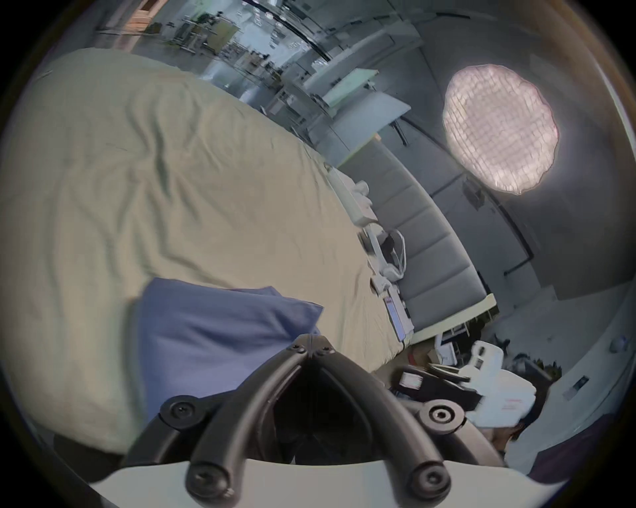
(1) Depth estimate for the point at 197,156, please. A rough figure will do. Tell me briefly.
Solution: The point at 197,156 appears at a camera distance of 29 cm.
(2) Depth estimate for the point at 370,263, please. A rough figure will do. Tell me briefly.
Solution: The point at 370,263 appears at a camera distance of 67 cm.
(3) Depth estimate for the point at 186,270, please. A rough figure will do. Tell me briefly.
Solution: The point at 186,270 appears at a camera distance of 19 cm.
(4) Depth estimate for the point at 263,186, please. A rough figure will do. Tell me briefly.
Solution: The point at 263,186 appears at a camera distance of 42 cm.
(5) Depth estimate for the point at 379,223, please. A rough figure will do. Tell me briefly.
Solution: The point at 379,223 appears at a camera distance of 94 cm.
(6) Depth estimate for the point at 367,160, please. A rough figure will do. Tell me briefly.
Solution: The point at 367,160 appears at a camera distance of 106 cm.
